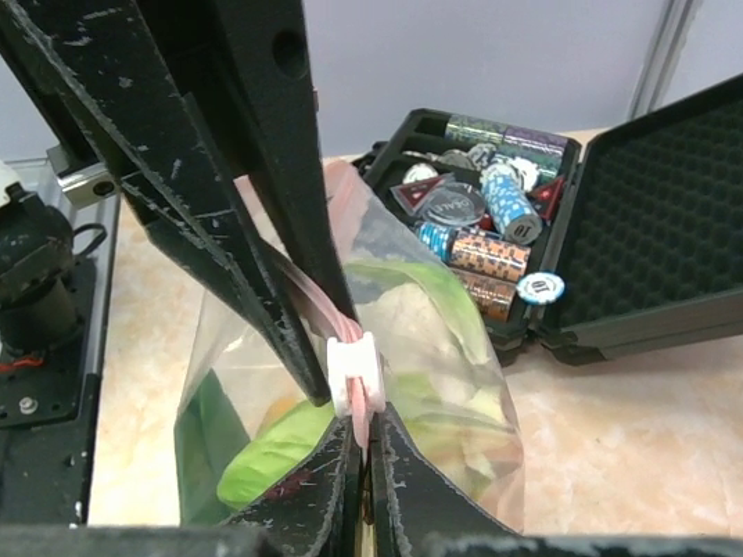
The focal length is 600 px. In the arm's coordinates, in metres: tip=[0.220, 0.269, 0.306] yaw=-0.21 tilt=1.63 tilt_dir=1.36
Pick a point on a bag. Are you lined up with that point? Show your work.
Bag: pixel (416, 302)
Where the gripper would land if it went straight down: (369, 416)
Offset right in the image ≈ 0.016 m
Offset up in the image ≈ 0.065 m
Image right, in the arm's axes = (cos(yaw), sin(yaw)) = (cos(-0.21), sin(-0.21)) = (0.978, -0.208)
Image up, in the arm's axes = (-sin(yaw), cos(yaw)) = (0.208, 0.978)
Move = offset right × image right + offset up × image up = 0.016 × (0.978, -0.208) + 0.065 × (0.208, 0.978) = (0.029, 0.060) m
Goal = tip + move = (0.220, 0.269) + (0.029, 0.060) = (0.249, 0.329) m
Distance to move = √(0.029² + 0.060²) = 0.067 m
Lined up (within 0.02 m)? 0.067 ≥ 0.02, so no
